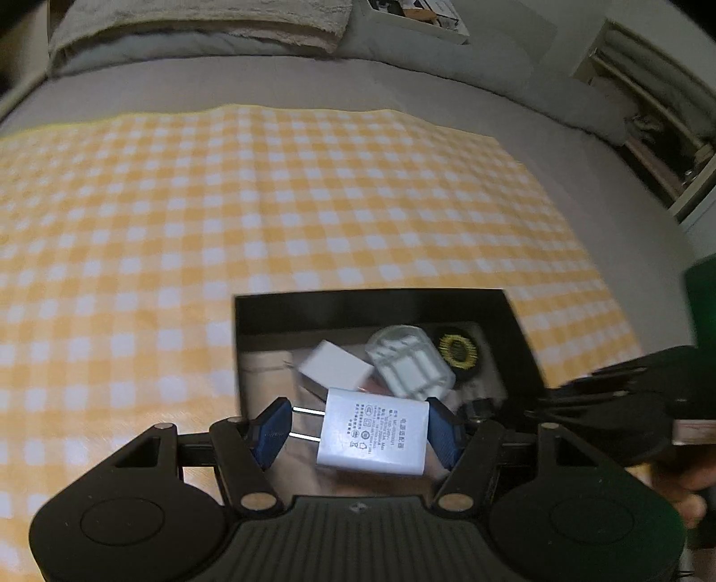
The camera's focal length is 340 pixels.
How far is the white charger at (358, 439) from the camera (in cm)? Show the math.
Real size ≈ 3.4 cm
Edge pixels: (355, 470), (365, 392)
Size in pixels = √((365 − 355)² + (470 − 392)²) = 79 px
Distance from the camera = focal length × real size ÷ size in pixels = 340 × 3.4 ÷ 79 = 14.6 cm
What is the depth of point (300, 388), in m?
0.215
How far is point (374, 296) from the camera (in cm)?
21.2
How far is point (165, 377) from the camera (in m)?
0.203
